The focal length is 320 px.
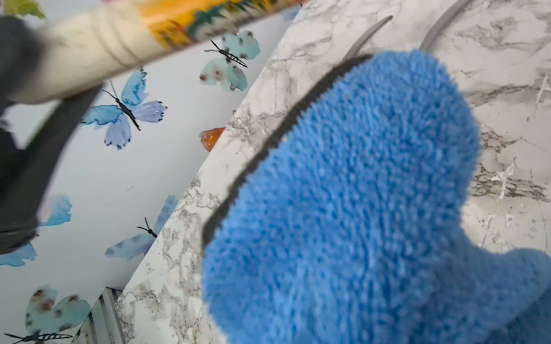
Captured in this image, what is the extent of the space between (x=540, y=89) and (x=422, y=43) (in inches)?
6.19

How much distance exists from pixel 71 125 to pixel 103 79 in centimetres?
3.1

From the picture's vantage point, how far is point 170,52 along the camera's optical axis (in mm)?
117

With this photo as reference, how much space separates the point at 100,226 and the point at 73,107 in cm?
55.9

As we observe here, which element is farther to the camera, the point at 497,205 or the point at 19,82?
the point at 497,205

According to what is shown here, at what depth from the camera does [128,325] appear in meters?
0.570

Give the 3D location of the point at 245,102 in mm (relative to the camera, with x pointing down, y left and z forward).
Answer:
(-127, 51, 642)

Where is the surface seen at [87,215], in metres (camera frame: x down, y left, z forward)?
(0.065, 0.304, 0.639)

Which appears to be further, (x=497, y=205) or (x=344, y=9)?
(x=344, y=9)

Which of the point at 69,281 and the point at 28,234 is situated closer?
the point at 28,234

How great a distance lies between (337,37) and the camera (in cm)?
51.4

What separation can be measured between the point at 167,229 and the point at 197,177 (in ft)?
0.309

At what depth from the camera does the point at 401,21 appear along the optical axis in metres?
0.417

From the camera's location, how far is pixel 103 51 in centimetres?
11.9

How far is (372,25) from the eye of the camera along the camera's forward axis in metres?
0.461

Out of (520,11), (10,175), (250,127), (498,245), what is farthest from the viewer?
(250,127)

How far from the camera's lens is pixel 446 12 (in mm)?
353

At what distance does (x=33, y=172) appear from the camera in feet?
0.499

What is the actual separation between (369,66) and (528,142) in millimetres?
268

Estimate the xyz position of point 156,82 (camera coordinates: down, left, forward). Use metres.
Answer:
(-0.154, 0.206, 0.639)

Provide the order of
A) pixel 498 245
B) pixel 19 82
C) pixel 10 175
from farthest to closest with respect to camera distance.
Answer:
pixel 498 245 → pixel 10 175 → pixel 19 82

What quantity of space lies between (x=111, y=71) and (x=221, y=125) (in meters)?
0.588

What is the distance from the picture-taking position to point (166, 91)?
0.650 metres
